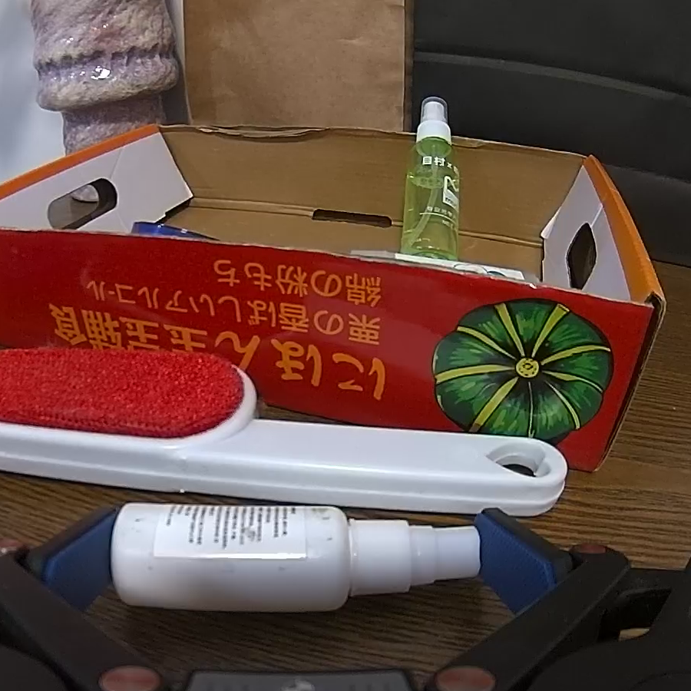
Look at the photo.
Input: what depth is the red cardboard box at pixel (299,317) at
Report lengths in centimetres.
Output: About 19.5 cm from the camera.
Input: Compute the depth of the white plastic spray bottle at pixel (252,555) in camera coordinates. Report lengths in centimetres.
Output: The camera is 12.2 cm from the white plastic spray bottle at pixel (252,555).
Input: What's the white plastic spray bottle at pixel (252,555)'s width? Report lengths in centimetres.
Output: 2.5 cm
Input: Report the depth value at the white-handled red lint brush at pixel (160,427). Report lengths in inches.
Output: That's 7.0 in.
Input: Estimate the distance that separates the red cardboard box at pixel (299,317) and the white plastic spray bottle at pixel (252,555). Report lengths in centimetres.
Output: My estimate is 9.5 cm.
